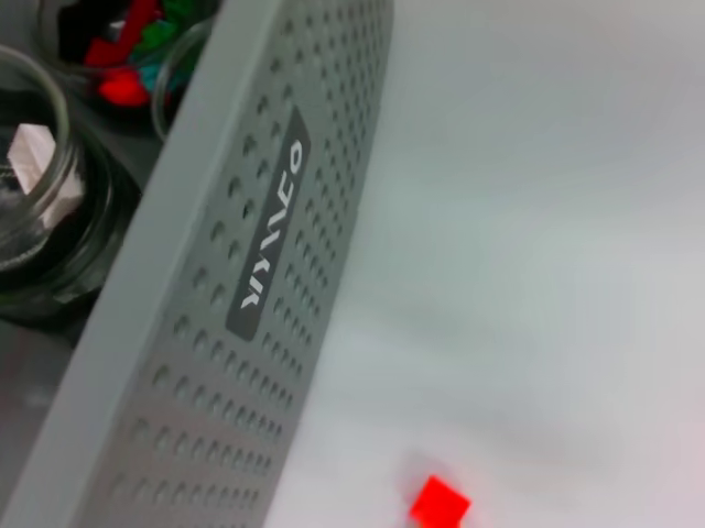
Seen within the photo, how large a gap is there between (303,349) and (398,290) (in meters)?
0.056

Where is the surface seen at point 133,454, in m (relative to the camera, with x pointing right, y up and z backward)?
(-0.037, -0.033, -0.119)

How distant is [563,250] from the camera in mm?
258

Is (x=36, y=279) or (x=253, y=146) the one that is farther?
(x=36, y=279)

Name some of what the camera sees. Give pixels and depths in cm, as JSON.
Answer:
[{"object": "small red block", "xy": [440, 503], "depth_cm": 22.5}]

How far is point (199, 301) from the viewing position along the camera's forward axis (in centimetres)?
13.3

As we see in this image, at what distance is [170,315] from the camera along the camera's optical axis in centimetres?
12.1

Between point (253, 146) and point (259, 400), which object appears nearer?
point (253, 146)

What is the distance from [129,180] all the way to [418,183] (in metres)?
0.113

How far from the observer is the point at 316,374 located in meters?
0.253

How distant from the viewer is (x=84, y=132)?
0.225 metres

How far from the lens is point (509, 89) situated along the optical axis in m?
0.285

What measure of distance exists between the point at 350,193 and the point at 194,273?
12.2 cm

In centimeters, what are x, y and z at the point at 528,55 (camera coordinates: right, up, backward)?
(7.8, 9.2, -29.0)

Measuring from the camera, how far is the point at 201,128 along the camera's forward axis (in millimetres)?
113

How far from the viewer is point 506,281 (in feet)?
0.840

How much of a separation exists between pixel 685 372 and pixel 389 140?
0.143 meters

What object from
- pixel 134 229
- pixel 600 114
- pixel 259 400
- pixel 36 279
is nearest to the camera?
pixel 134 229
